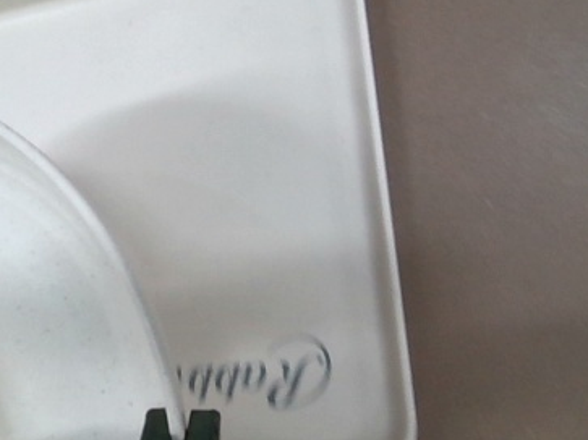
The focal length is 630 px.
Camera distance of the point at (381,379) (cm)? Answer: In camera coordinates, the point at (381,379) has a depth of 23.7 cm.
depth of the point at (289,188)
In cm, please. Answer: The range from the camera to the point at (289,188) is 24.2 cm.
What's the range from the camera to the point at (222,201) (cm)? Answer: The distance between the camera and the point at (222,201) comes out to 24.6 cm.
